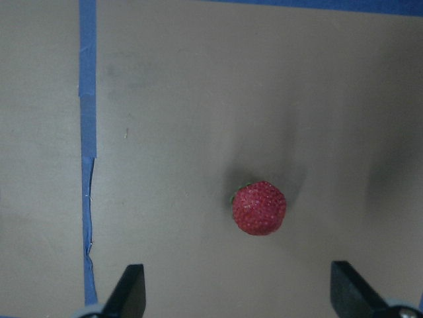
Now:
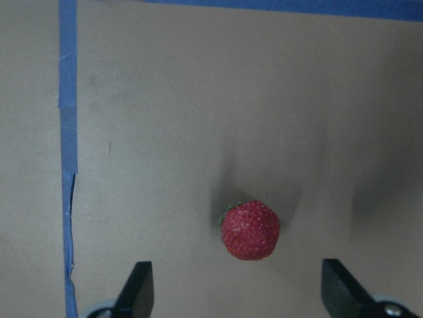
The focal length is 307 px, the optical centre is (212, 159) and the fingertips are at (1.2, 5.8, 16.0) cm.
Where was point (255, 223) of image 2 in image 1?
[264, 200]
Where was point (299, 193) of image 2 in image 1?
[304, 174]
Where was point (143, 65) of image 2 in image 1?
[158, 57]
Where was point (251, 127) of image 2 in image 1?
[259, 114]
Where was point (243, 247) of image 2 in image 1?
[253, 222]
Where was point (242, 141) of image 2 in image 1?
[250, 127]
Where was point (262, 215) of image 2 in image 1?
[270, 194]
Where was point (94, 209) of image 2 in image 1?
[112, 191]
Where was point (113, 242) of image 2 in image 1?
[129, 221]
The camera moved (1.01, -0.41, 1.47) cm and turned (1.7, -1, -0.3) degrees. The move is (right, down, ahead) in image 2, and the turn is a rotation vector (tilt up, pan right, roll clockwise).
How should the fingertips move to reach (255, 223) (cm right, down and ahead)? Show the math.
Match in image 1: (264, 200)
Lens distortion: small
Without the rotation = (264, 200) rotated by (-1.7, 1, 0.3) degrees = (270, 210)
Shift in x = 270 - 255 = 15 px
Pixels from centre = 270 - 212 = 58 px
Depth = (focal length * move right - pixels from centre * move ahead) / shift = (307 * 1.01 - 58 * 1.47) / 15 = (310.07 - 85.26) / 15 = 224.81 / 15 = 15.0 cm
Right of the camera = (x - centre x) * depth / focal length = (255 - 212) * 15.0 / 307 = 2.1 cm
Down from the camera = (y - centre y) * depth / focal length = (223 - 159) * 15.0 / 307 = 3.1 cm
Offset = (right, down, depth) - fingertips = (2.1, 3.1, 15.0) - (1.2, 5.8, 16.0) = (0.9, -2.7, -1.0) cm
Would closing now pinch that exact spot? no
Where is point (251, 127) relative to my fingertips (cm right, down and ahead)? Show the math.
Match in image 1: (259, 114)
Lens distortion: small
Without the rotation = (259, 114) rotated by (-1.7, 1, 0.3) degrees = (265, 123)
Shift in x = 265 - 251 = 14 px
Pixels from centre = 265 - 212 = 53 px
Depth = (focal length * move right - pixels from centre * move ahead) / shift = (307 * 1.01 - 53 * 1.47) / 14 = (310.07 - 77.91) / 14 = 232.16 / 14 = 16.6 cm
Right of the camera = (x - centre x) * depth / focal length = (251 - 212) * 16.6 / 307 = 2.1 cm
Down from the camera = (y - centre y) * depth / focal length = (127 - 159) * 16.6 / 307 = -1.7 cm
Offset = (right, down, depth) - fingertips = (2.1, -1.7, 16.6) - (1.2, 5.8, 16.0) = (0.9, -7.5, 0.6) cm
Would closing now pinch that exact spot? no
